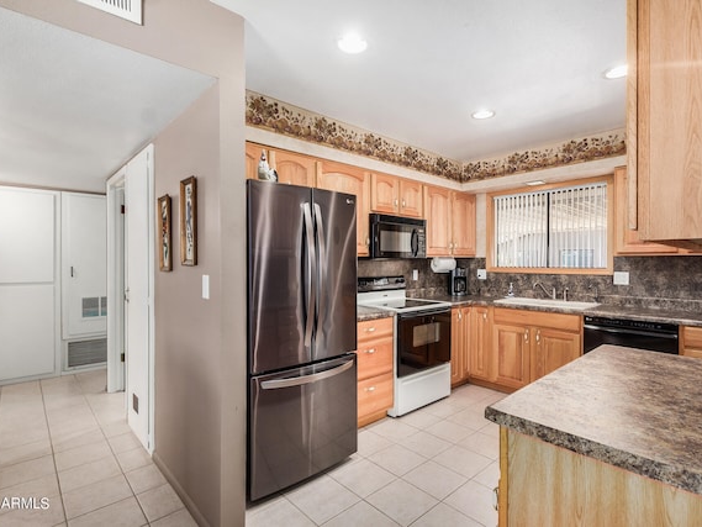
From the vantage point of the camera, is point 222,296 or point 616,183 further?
point 616,183

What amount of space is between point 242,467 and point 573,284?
3.51m

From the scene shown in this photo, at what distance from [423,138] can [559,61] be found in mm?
1552

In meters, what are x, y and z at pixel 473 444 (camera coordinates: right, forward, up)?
(0.89, 2.70, -1.33)

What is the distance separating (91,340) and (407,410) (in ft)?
12.8

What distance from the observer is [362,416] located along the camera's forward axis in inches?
115

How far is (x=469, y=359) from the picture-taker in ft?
12.8

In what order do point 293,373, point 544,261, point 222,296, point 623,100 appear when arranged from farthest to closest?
point 544,261 → point 623,100 → point 293,373 → point 222,296

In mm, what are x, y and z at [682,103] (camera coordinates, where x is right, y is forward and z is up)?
(630, 694, 304)

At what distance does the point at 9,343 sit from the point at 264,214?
13.0 ft

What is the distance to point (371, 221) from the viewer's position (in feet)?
10.9

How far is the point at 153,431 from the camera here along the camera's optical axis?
2.62 metres

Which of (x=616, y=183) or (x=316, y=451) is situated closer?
(x=316, y=451)

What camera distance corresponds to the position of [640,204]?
739mm

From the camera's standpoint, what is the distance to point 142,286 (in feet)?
9.11

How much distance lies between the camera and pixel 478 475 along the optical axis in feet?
7.60

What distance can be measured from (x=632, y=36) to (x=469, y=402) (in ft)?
10.8

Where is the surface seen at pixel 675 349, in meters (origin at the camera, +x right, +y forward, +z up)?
(2.34, 2.63, -0.62)

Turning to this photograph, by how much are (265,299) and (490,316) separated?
262cm

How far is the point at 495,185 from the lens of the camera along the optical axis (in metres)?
4.11

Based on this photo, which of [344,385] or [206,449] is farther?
[344,385]

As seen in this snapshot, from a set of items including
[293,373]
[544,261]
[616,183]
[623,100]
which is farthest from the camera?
[544,261]

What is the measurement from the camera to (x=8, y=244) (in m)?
4.05
